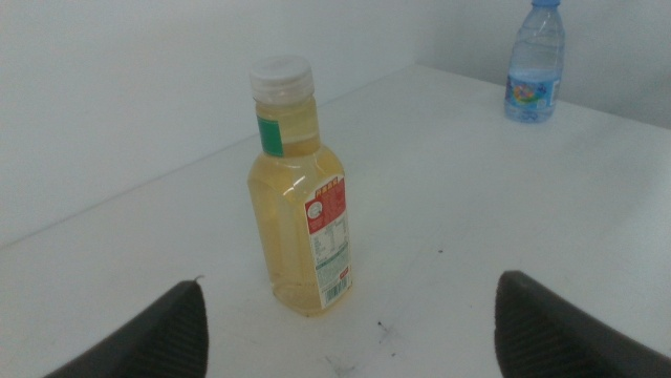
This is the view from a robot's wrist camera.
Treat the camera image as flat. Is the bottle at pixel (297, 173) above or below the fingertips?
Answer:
The bottle at pixel (297, 173) appears above the fingertips in the camera image.
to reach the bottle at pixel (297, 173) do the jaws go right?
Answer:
no
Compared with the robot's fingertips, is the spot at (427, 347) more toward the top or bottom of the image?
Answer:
The spot at (427, 347) is closer to the bottom edge than the robot's fingertips.
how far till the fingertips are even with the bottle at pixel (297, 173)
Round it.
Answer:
19 centimeters from the fingertips.
